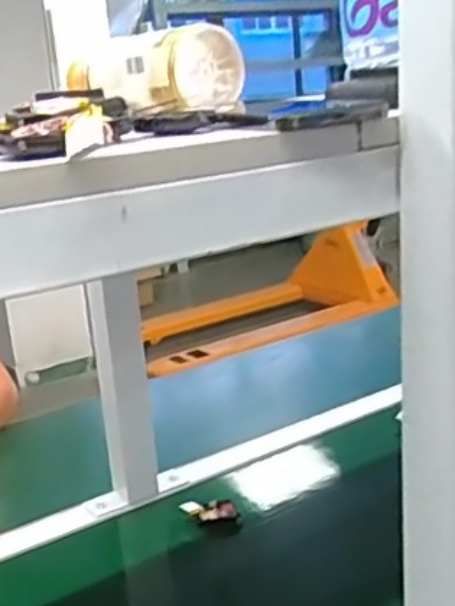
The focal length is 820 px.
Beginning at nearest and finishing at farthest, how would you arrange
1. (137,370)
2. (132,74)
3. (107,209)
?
1. (107,209)
2. (132,74)
3. (137,370)

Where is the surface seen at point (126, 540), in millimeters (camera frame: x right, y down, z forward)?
(-113, 266, 911)

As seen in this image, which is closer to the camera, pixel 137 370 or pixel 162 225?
pixel 162 225

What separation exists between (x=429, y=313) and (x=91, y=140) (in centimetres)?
23.2

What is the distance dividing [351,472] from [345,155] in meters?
0.499

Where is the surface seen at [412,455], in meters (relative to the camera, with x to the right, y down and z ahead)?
(0.117, 0.097, 0.521)

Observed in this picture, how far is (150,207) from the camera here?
39.1 centimetres

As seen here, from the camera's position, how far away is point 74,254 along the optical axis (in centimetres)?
37.6

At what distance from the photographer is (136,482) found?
2.880 ft

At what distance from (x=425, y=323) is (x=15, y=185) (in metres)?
0.256

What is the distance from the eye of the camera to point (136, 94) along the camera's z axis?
0.647 m

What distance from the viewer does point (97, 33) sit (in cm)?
77.6

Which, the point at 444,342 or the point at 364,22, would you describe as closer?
the point at 444,342

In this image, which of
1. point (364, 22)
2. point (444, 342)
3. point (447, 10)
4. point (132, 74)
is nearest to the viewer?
point (447, 10)

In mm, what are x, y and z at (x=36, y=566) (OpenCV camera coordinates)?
(-208, 288, 886)

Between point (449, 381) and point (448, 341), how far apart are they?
0.083ft

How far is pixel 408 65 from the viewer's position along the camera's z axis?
0.460 metres

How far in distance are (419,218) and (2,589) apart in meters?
0.630

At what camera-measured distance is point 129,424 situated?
864 millimetres

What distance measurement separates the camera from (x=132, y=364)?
2.780 ft

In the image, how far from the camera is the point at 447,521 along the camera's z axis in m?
0.511

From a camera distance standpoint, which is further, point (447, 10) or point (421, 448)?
point (421, 448)

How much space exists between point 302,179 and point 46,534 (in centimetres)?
56.5
